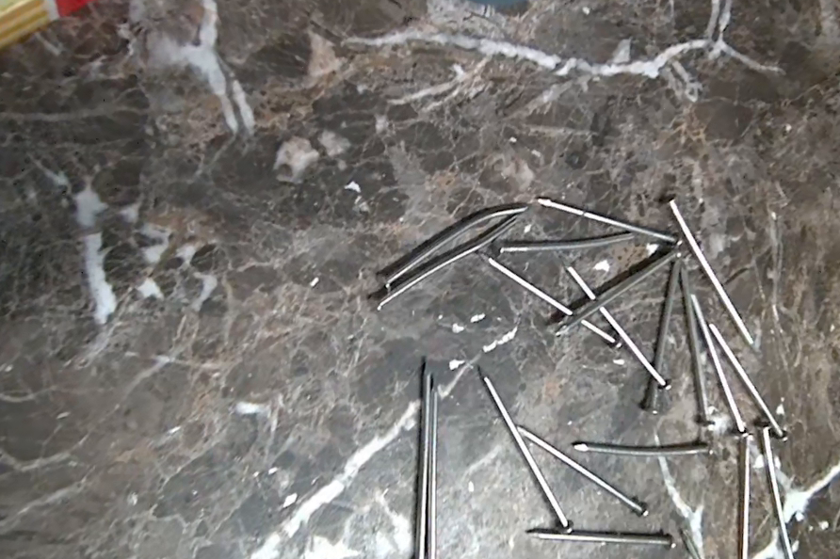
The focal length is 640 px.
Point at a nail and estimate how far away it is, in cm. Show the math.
Location: (697, 250)
Edges: (669, 200), (750, 345)
Span in pixels = sqrt((750 - 669)**2 + (345 - 200)**2) = 166 px
True span ~ 8.3 cm
Depth = focal length * true span / span in pixels = 640 * 8.3 / 166 = 32.0 cm
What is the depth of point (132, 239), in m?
0.20
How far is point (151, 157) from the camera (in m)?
0.20
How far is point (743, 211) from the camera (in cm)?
31.4
